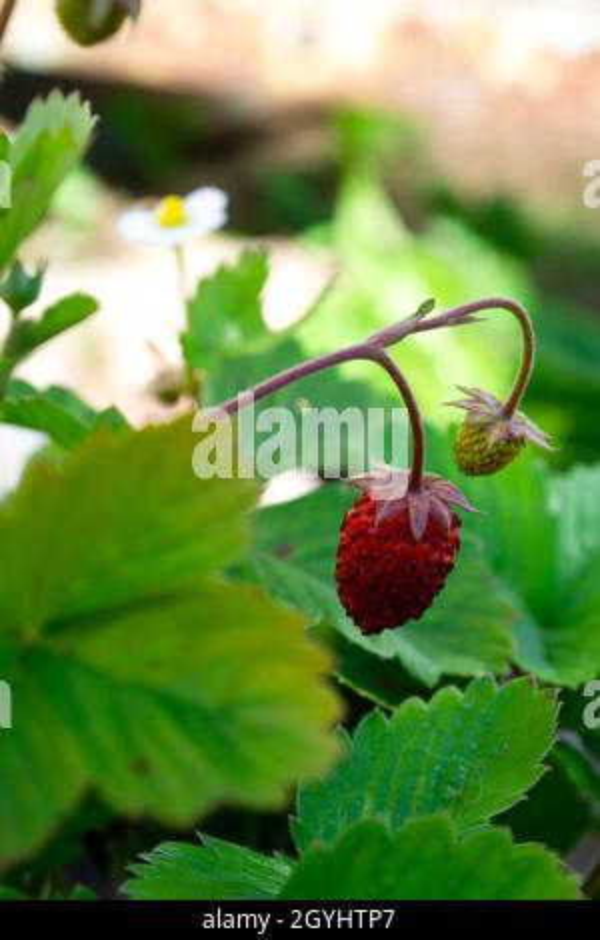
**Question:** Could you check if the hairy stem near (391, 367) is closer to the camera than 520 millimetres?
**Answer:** Yep.

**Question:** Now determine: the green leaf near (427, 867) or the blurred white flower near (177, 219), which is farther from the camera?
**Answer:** The blurred white flower.

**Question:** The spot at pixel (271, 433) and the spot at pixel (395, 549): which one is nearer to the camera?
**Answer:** The spot at pixel (395, 549).

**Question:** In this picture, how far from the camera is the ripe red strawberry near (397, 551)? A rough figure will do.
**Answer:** 246 millimetres.

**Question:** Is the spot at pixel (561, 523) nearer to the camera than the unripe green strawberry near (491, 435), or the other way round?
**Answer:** The unripe green strawberry near (491, 435).

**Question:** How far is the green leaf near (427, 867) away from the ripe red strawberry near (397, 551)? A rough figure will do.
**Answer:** 38 millimetres.

